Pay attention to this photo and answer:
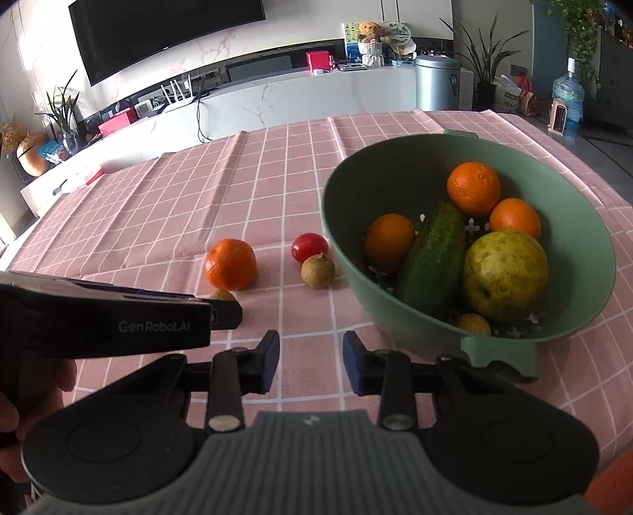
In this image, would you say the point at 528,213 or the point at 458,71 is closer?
the point at 528,213

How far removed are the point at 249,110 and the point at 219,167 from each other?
4.244ft

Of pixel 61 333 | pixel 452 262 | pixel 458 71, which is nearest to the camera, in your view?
pixel 61 333

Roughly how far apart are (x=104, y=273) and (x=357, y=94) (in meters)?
1.593

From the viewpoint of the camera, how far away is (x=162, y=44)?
1189 mm

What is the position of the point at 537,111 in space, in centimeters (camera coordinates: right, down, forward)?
(171.7, -119.1, 153.1)

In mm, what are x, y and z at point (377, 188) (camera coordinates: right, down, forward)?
(50, -61, 220)

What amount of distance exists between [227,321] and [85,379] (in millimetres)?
165

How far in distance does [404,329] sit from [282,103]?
64.76 inches

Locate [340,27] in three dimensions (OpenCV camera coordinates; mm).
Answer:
(166, -1435, 1334)

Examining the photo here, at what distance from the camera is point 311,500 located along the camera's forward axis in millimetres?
37

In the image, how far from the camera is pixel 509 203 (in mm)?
188

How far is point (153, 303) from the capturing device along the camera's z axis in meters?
0.096

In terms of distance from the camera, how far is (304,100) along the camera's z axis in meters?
1.452

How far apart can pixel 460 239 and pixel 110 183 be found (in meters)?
0.620

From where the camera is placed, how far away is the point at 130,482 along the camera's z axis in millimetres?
35

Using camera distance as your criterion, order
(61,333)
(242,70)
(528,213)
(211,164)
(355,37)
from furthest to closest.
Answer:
(242,70) > (355,37) > (211,164) > (528,213) > (61,333)

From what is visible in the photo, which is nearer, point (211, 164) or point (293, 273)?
point (293, 273)

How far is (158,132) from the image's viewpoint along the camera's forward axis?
145.6cm

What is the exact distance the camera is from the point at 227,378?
0.077 meters

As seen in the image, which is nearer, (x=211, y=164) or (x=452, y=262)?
(x=452, y=262)

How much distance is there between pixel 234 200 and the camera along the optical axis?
13.28 inches

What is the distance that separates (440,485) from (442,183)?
0.242 metres
